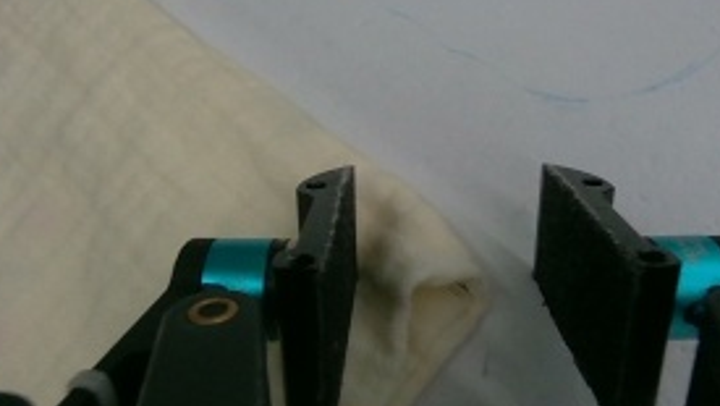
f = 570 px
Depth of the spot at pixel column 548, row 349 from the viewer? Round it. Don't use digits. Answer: ten centimetres
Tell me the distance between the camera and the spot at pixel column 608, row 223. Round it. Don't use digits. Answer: seven centimetres
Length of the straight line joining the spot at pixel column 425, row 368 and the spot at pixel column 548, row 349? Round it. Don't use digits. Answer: two centimetres
